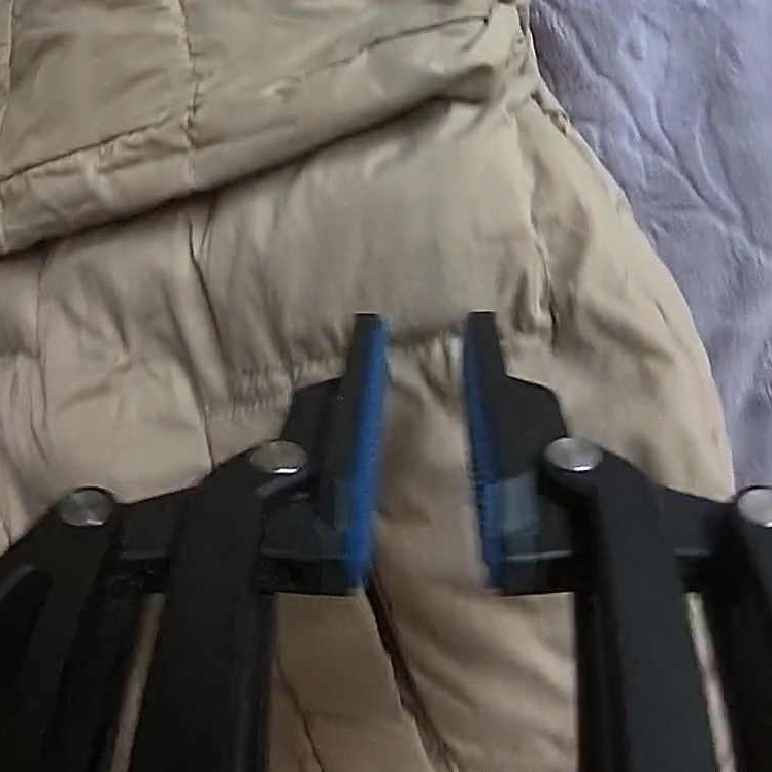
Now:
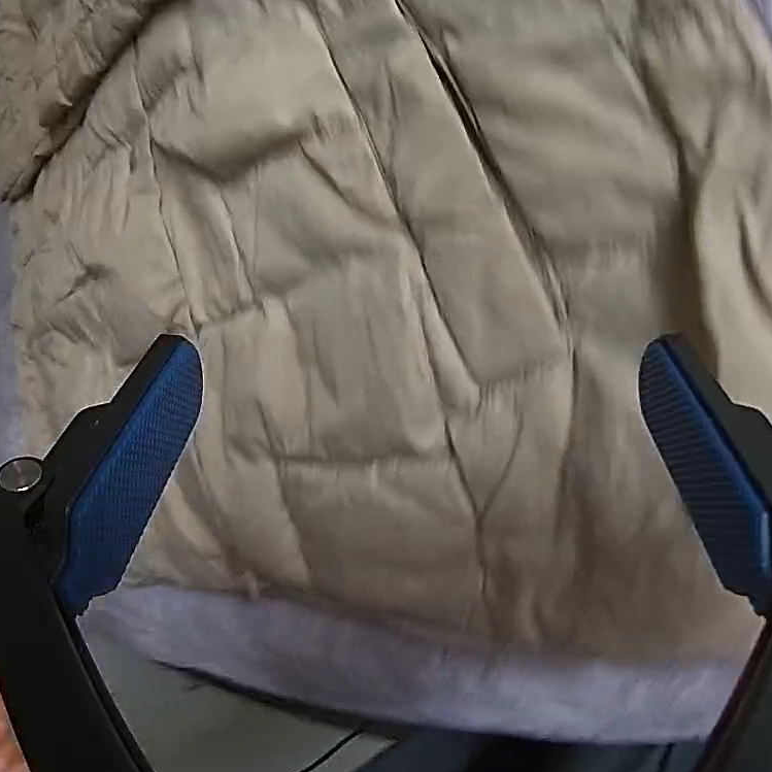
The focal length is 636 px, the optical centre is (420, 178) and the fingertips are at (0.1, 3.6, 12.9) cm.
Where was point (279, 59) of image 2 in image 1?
[142, 424]
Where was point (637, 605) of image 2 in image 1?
out of view
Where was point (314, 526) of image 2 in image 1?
out of view
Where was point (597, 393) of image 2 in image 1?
out of view
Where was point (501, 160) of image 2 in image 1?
[416, 672]
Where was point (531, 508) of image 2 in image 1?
out of view
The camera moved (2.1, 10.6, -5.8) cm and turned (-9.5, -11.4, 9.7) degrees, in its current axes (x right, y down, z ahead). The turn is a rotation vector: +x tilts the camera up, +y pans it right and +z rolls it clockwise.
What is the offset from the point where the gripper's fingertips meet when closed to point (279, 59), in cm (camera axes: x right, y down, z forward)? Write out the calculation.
Match in image 1: (142, 424)
Lens distortion: too large to triangulate
Depth ≈ 25.5 cm
Right of the camera ≈ -5.8 cm
Down from the camera ≈ -4.9 cm
Offset = (right, down, depth) − fingertips = (-5.8, -4.9, 25.5) − (0.1, 3.6, 12.9) = (-5.9, -8.5, 12.6) cm
Is that point where the fingertips would close? no
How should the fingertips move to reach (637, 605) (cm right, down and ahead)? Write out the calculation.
Match in image 1: out of view, so can't triangulate
Depth ≈ 13.9 cm
Right of the camera ≈ 6.0 cm
Down from the camera ≈ 11.8 cm
Offset = (right, down, depth) − fingertips = (6.0, 11.8, 13.9) − (0.1, 3.6, 12.9) = (5.9, 8.2, 1.0) cm
Is that point where the fingertips would close? no
